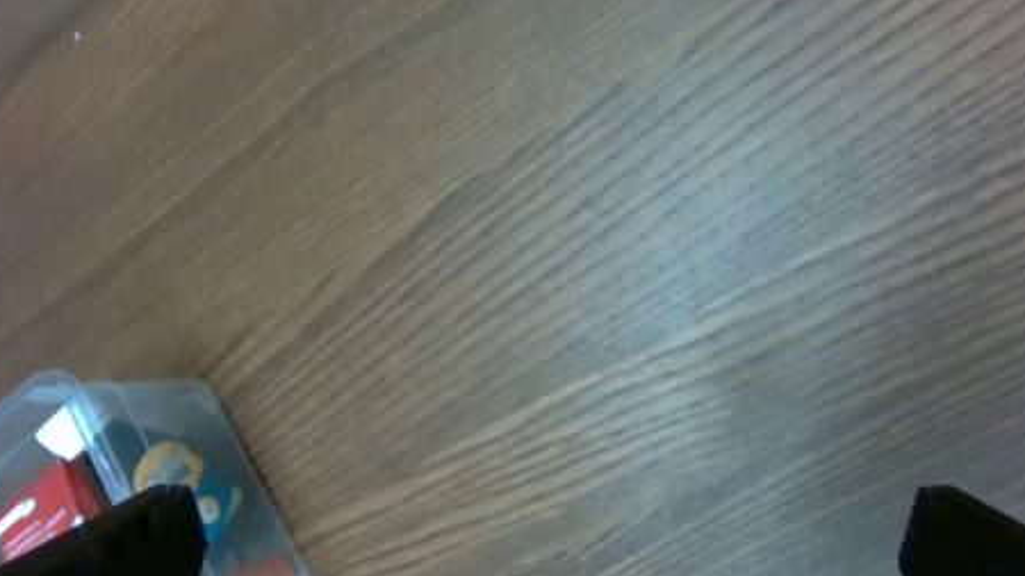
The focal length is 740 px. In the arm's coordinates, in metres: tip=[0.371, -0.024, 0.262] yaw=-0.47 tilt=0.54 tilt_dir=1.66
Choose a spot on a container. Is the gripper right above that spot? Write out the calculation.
Container: pixel (146, 429)
Going straight down, the gripper lands at: (715, 342)
Gap right in the image ≈ -0.293 m
Gap up in the image ≈ -0.052 m
Image right, in the arm's axes = (cos(yaw), sin(yaw)) = (cos(-0.47), sin(-0.47)) = (0.892, -0.453)
Image up, in the arm's axes = (-sin(yaw), cos(yaw)) = (0.453, 0.892)
Move = gap right × image right + gap up × image up = -0.293 × (0.892, -0.453) + (-0.052) × (0.453, 0.892) = (-0.285, 0.086) m
New position = tip + move = (0.371, -0.024) + (-0.285, 0.086) = (0.086, 0.062) m
Distance to move = √((-0.285)² + 0.086²) = 0.298 m
Lined up (within 0.02 m)? 0.298 ≥ 0.02, so no
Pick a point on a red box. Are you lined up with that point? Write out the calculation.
Red box: pixel (60, 499)
Going straight down, the gripper lands at: (715, 342)
Gap right in the image ≈ -0.333 m
Gap up in the image ≈ -0.089 m
Image right, in the arm's axes = (cos(yaw), sin(yaw)) = (cos(-0.47), sin(-0.47)) = (0.892, -0.453)
Image up, in the arm's axes = (-sin(yaw), cos(yaw)) = (0.453, 0.892)
Move = gap right × image right + gap up × image up = -0.333 × (0.892, -0.453) + (-0.089) × (0.453, 0.892) = (-0.337, 0.071) m
New position = tip + move = (0.371, -0.024) + (-0.337, 0.071) = (0.034, 0.047) m
Distance to move = √((-0.337)² + 0.071²) = 0.344 m
Lined up (within 0.02 m)? 0.344 ≥ 0.02, so no
